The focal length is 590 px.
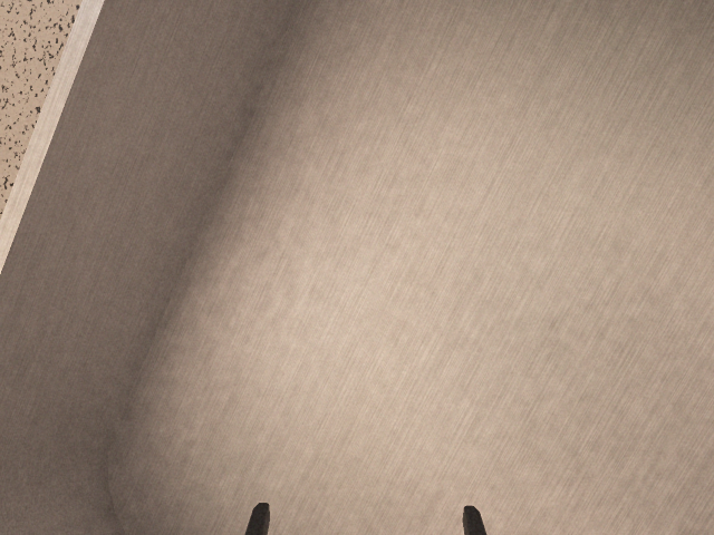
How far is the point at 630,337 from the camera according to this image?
0.151 m

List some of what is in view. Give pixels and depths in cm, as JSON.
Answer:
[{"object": "bin", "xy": [365, 271], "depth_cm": 17.7}]

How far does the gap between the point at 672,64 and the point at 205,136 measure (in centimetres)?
12.8

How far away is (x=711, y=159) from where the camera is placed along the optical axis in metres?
0.145

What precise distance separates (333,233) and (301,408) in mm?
55

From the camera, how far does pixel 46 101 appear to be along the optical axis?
13.4 centimetres

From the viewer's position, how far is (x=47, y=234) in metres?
0.145

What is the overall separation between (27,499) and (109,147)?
11.2 cm

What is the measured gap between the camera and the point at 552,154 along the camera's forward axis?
0.158 m

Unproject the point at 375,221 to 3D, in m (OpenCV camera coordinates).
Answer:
(0.005, -0.014, 0.176)

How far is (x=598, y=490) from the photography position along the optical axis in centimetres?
15.3

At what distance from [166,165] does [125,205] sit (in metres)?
0.017

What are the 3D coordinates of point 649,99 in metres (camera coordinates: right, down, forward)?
(0.074, -0.042, 0.150)

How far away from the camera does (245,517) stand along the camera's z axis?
0.190 metres

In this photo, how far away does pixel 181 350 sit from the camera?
0.200 metres

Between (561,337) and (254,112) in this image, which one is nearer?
(561,337)

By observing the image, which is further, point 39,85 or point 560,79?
point 39,85

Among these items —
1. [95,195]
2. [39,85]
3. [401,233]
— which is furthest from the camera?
[39,85]
